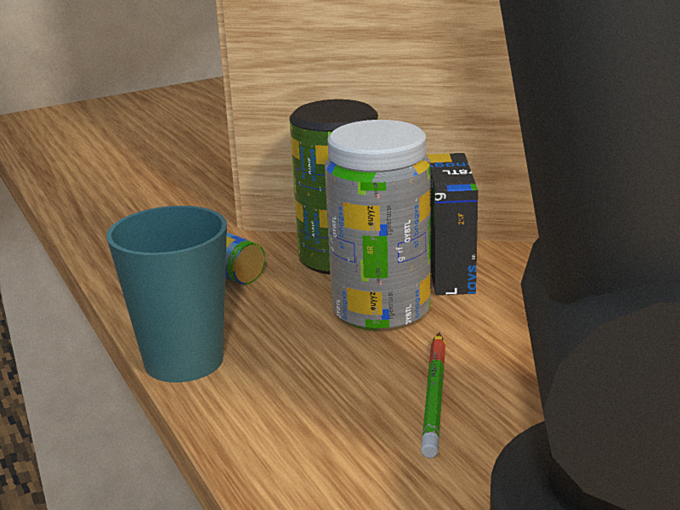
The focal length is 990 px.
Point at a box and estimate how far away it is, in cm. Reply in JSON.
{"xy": [453, 224], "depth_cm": 70.2}
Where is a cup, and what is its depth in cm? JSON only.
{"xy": [173, 287], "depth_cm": 59.8}
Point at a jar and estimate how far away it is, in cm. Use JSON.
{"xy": [378, 223], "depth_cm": 64.2}
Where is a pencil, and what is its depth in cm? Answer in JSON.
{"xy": [433, 398], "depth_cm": 59.3}
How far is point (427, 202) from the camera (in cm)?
65.8
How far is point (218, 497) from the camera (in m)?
0.533
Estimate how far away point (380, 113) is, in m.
0.778
